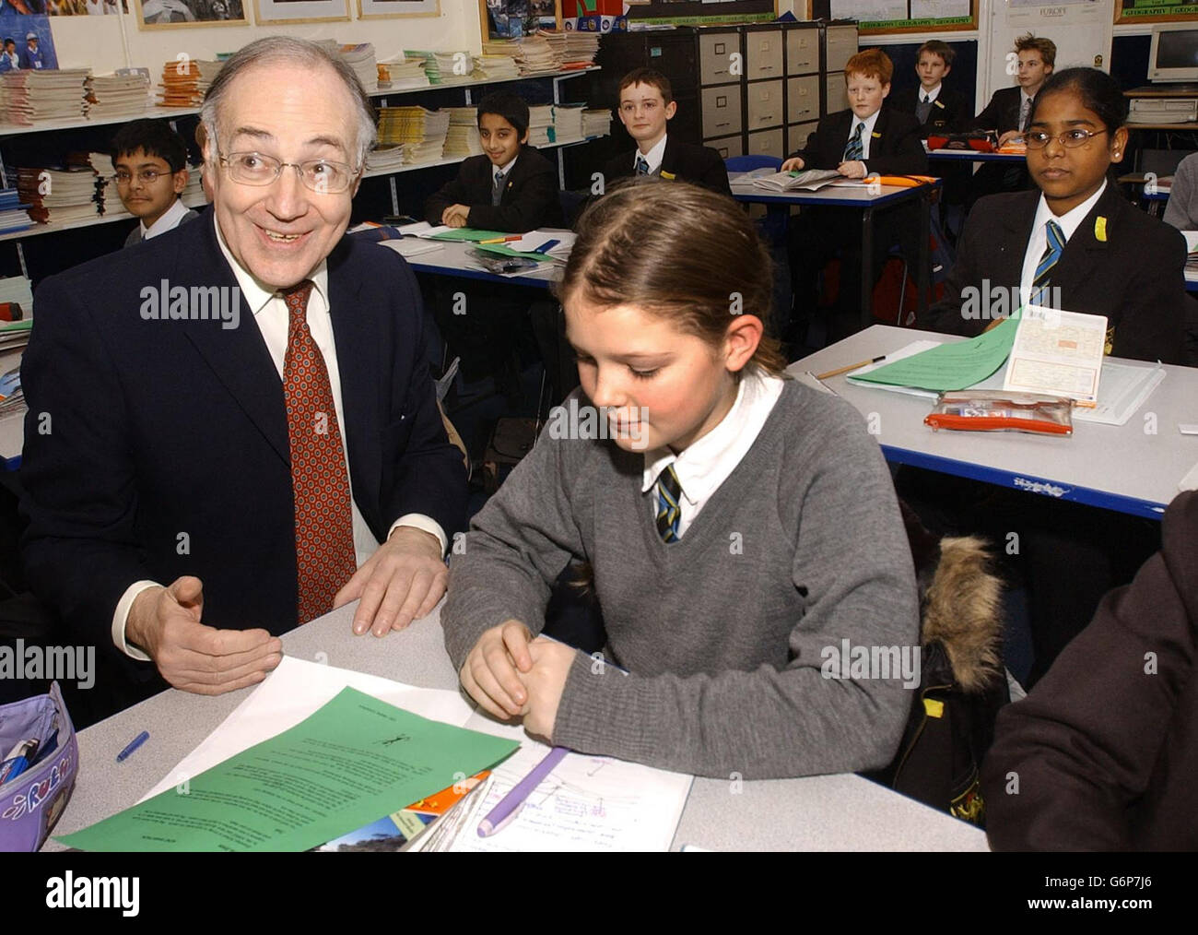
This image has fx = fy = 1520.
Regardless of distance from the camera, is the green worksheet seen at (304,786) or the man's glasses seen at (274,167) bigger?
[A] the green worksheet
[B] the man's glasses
[A] the green worksheet
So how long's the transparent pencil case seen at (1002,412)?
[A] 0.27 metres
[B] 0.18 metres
[B] 0.18 metres
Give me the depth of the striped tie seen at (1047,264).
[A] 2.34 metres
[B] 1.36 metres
[A] 2.34 metres
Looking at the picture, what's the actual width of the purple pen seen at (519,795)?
0.01 metres
